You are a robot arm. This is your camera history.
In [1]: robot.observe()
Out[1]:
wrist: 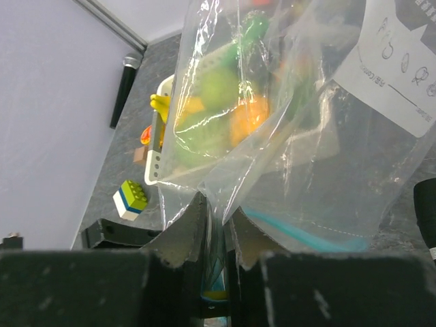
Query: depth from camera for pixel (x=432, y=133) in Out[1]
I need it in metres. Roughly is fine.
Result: 0.31 m
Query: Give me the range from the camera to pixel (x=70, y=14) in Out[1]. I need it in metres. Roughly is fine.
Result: 0.75 m
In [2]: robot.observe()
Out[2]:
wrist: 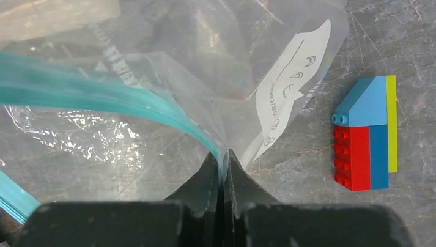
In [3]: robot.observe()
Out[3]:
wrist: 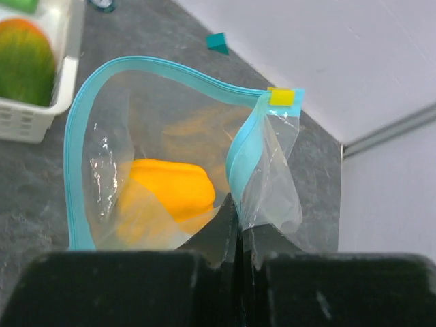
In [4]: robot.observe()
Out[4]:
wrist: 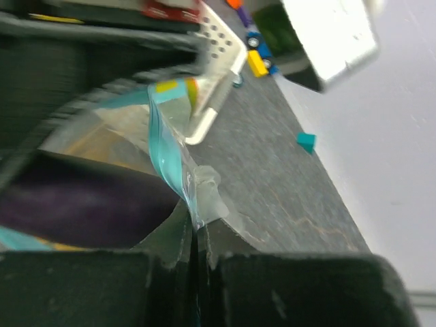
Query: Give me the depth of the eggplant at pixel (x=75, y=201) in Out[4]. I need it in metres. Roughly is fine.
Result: 0.11 m
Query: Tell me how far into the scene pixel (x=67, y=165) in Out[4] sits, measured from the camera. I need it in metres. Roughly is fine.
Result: 0.12 m
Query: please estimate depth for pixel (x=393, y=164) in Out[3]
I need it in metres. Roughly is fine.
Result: 0.58 m
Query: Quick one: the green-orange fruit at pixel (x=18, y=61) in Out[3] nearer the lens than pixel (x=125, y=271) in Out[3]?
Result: nope
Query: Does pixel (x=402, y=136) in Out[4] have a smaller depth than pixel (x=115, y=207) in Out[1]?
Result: yep
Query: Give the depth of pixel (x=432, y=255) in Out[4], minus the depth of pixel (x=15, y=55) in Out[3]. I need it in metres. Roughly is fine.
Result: 0.31 m
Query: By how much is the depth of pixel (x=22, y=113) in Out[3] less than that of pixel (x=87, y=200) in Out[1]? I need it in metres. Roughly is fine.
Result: 0.55 m
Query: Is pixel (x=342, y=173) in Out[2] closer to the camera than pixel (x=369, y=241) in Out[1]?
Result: yep
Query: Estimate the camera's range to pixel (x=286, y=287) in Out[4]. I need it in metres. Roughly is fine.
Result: 0.03 m
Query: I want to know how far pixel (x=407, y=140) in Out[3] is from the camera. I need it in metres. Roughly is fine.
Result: 0.58 m
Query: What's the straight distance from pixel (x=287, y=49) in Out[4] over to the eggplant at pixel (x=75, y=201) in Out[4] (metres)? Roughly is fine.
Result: 0.10 m
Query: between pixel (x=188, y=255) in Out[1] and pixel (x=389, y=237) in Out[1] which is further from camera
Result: pixel (x=389, y=237) in Out[1]
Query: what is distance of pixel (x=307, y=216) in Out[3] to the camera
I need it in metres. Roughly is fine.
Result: 0.52 m
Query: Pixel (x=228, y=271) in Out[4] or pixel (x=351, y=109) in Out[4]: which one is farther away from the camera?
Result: pixel (x=351, y=109) in Out[4]
